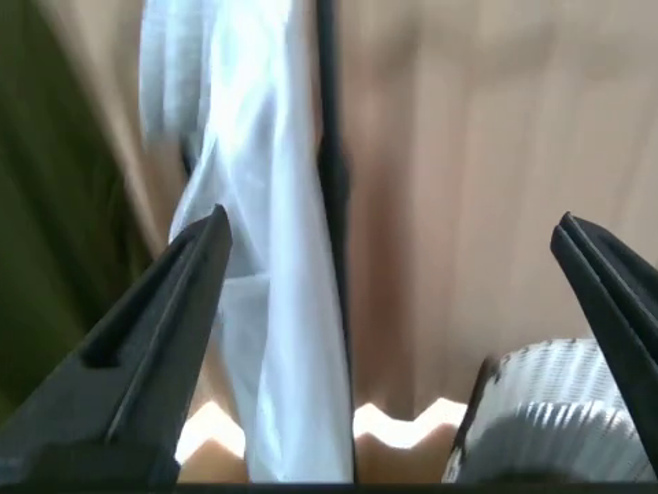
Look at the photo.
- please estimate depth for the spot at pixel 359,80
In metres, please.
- ~0.635 metres
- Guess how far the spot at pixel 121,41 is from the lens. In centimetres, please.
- ~58.5 centimetres
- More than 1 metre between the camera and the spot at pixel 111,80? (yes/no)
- no
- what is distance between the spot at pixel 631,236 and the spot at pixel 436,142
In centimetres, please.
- ~40.9 centimetres
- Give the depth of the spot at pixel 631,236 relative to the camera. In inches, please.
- ~30.0 inches
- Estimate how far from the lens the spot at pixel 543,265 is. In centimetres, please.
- ~77.8 centimetres
